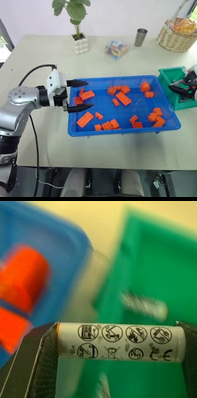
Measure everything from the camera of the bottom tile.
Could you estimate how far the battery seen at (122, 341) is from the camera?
9.2 centimetres.
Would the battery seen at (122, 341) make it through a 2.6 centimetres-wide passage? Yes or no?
Yes.
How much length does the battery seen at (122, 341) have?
4.6 centimetres.
